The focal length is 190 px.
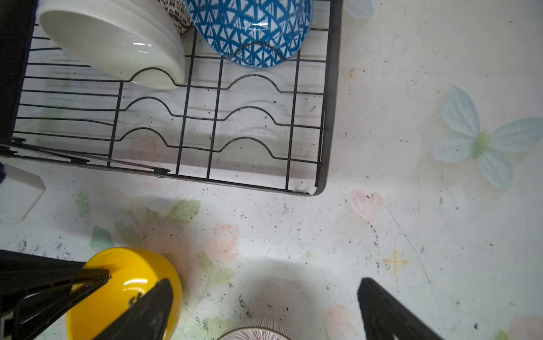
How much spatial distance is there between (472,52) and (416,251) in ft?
0.731

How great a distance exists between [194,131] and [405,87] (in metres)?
0.262

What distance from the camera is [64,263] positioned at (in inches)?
6.68

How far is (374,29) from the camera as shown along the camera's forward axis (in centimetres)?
24.7

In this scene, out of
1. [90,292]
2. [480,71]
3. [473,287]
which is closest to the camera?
[90,292]

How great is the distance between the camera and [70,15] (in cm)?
16.2

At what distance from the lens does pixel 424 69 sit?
236mm

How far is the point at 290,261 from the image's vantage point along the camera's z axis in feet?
0.717

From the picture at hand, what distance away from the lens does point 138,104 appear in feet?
0.835

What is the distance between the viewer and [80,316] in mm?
177

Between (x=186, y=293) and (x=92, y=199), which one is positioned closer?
(x=186, y=293)

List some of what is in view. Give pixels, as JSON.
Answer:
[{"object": "mauve bowl", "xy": [257, 332]}]

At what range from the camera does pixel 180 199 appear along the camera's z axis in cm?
23.7

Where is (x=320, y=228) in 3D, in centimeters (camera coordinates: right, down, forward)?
(5.7, 6.5, 22.1)

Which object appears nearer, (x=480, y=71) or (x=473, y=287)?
(x=473, y=287)

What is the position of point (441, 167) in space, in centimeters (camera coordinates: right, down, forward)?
(19.1, -0.2, 22.0)

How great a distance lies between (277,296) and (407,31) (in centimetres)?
33.4

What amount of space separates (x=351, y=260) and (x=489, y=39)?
0.935ft
